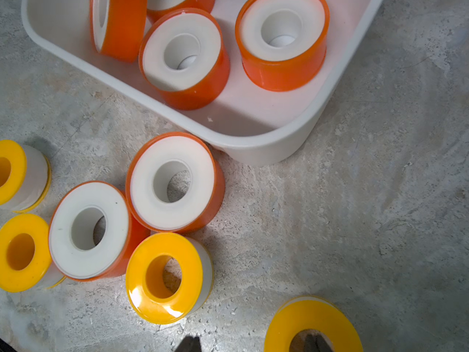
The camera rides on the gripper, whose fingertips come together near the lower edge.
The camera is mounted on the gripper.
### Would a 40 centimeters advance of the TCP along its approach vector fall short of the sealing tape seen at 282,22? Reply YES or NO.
NO

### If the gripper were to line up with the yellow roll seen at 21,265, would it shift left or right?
Left

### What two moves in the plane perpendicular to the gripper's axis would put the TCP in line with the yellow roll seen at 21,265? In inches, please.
Left 7.3 inches, down 1.6 inches

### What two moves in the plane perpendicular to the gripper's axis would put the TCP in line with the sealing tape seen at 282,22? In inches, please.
Right 1.0 inches, up 4.8 inches

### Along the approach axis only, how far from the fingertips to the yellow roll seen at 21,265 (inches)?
Approx. 3.8 inches

